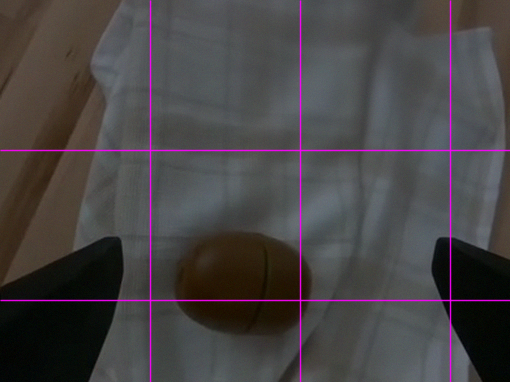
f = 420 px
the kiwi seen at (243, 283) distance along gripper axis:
6 centimeters
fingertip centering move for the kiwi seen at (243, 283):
1 centimeter left, 5 centimeters down
